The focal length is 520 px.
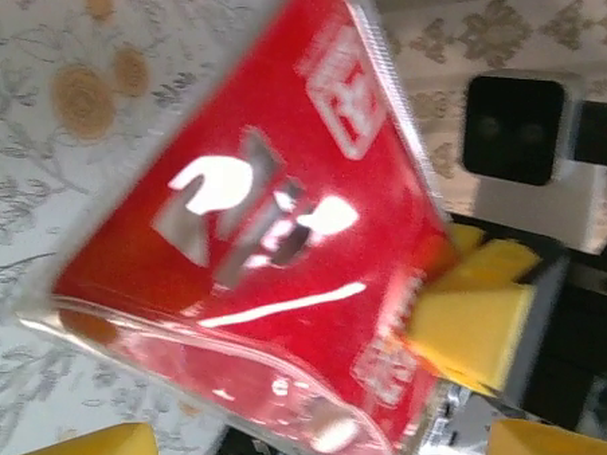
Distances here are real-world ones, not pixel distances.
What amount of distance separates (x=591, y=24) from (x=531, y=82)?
39.9cm

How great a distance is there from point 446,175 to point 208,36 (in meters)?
0.377

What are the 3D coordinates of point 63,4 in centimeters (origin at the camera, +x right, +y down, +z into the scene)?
(-11.9, -11.0, 26.5)

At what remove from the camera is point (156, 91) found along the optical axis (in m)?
0.326

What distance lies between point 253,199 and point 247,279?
0.015m

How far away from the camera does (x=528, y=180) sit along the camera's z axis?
0.691 ft

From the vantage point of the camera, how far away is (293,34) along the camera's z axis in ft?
0.307

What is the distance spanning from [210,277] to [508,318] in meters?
0.101

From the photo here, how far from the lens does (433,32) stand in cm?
57.7

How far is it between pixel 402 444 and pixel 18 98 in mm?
222

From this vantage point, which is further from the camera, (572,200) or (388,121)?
(572,200)

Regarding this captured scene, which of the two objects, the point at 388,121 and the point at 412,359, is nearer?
the point at 388,121

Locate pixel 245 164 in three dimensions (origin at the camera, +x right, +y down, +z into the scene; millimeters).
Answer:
(-10, -11, 93)

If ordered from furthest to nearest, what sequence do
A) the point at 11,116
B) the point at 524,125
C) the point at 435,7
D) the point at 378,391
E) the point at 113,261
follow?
the point at 435,7 > the point at 11,116 > the point at 524,125 > the point at 378,391 > the point at 113,261

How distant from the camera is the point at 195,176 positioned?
0.284ft

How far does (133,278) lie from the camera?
81 mm

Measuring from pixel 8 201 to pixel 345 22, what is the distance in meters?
0.201

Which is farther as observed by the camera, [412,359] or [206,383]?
[412,359]

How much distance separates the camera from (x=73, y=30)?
27.1 cm

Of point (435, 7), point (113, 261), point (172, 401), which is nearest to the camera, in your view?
point (113, 261)

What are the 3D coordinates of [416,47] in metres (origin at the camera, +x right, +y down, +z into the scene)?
(0.127, -0.201, 0.591)

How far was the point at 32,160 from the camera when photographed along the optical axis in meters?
0.251

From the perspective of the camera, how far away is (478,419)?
402mm
